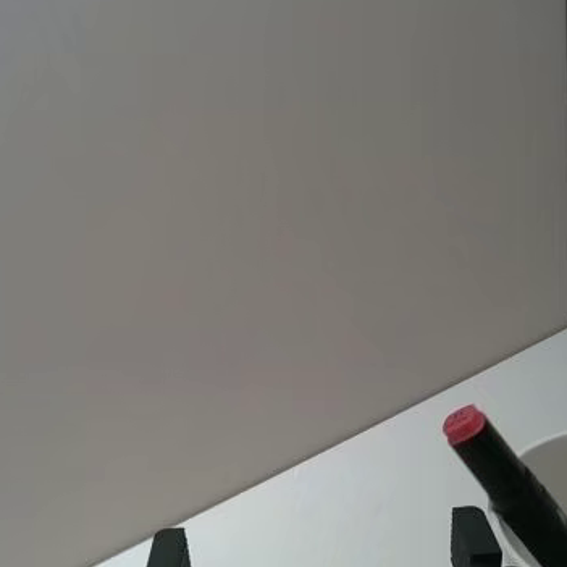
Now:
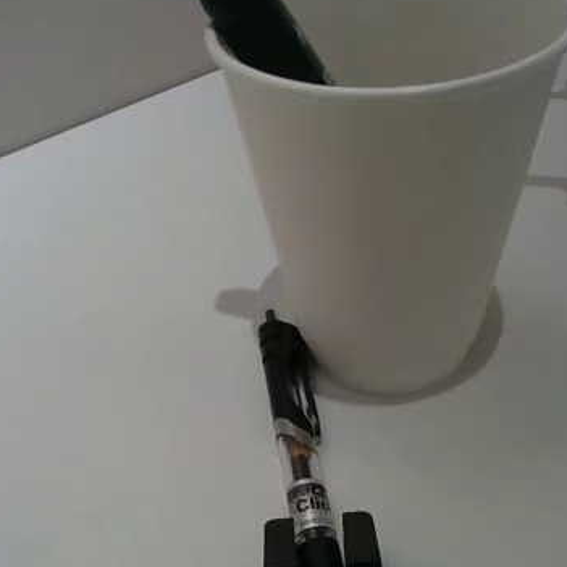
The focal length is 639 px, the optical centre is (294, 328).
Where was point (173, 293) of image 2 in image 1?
out of view
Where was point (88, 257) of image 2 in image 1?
out of view
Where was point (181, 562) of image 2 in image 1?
out of view
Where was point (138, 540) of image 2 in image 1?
out of view
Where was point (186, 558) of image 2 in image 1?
out of view
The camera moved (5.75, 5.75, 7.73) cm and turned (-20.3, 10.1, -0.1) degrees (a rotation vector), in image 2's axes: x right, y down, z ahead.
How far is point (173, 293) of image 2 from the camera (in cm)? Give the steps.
In image 1: out of view, so can't triangulate
Estimated depth: about 26.7 cm
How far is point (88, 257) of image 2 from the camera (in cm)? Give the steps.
In image 1: out of view, so can't triangulate
Estimated depth: about 27.8 cm
